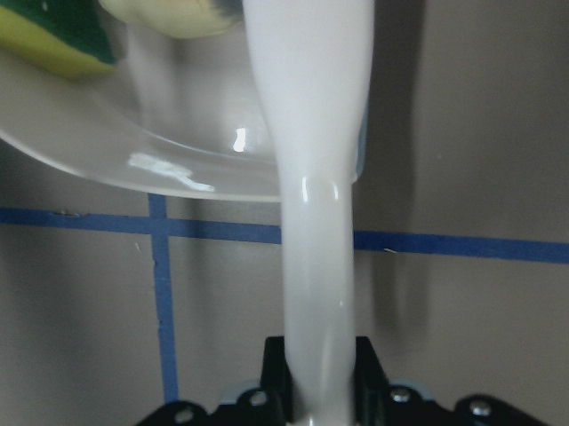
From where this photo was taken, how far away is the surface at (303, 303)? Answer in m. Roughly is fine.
0.12 metres

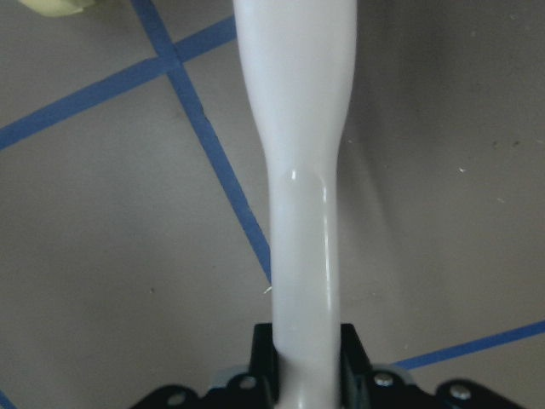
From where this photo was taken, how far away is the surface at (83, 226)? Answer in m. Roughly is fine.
0.24 metres

